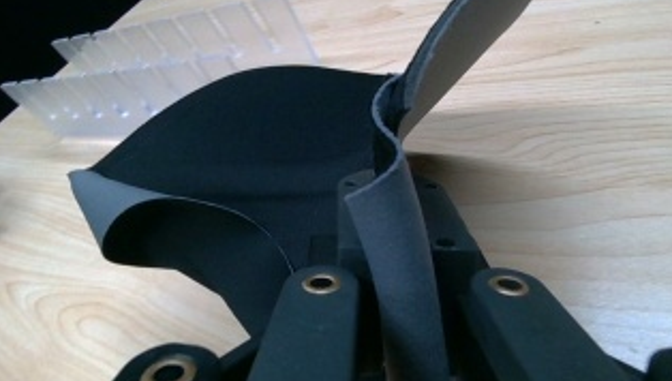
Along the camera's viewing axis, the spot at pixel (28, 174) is 0.433 meters out.
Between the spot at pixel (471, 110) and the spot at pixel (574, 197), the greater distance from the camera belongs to the spot at pixel (471, 110).
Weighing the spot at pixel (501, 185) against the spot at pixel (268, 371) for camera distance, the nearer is the spot at pixel (268, 371).
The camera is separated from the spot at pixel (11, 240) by 0.362 meters.
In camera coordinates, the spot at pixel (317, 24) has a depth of 0.409 meters.
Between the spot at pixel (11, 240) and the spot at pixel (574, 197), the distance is 0.390 meters.
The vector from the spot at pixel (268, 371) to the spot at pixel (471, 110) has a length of 0.217 meters.
